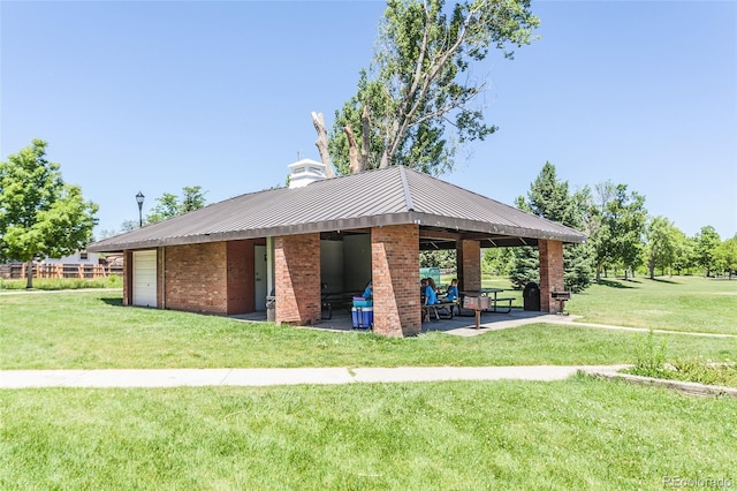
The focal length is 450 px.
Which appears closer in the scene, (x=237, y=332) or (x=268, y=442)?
(x=268, y=442)

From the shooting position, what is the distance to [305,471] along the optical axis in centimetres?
348

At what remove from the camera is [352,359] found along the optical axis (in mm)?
7719

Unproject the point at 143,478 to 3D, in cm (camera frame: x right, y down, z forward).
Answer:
(-168, 174, 335)

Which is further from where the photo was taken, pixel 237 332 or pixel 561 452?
pixel 237 332

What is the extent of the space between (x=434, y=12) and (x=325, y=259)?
18568 mm

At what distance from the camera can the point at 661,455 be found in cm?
379

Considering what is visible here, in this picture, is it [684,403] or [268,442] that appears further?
[684,403]

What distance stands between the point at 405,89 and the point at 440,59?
2857 millimetres

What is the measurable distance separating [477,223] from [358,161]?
59.5ft

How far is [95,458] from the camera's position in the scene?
3699mm

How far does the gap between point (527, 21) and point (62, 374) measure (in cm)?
2710

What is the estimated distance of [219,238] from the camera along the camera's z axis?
13.0m

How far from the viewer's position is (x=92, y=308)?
16.8 metres

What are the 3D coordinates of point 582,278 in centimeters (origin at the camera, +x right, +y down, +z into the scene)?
(1288, 198, 2714)

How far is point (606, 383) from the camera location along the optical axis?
6023mm

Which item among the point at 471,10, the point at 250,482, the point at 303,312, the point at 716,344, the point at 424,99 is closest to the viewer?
the point at 250,482

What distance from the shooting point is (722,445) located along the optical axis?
401 centimetres

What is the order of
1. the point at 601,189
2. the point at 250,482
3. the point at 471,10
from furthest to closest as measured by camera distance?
the point at 601,189 → the point at 471,10 → the point at 250,482

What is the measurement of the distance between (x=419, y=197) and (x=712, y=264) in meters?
70.3

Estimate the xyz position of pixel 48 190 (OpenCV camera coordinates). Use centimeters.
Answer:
(-2292, -392, 3228)

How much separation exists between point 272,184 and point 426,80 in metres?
26.4

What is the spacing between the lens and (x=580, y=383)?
6.07 metres
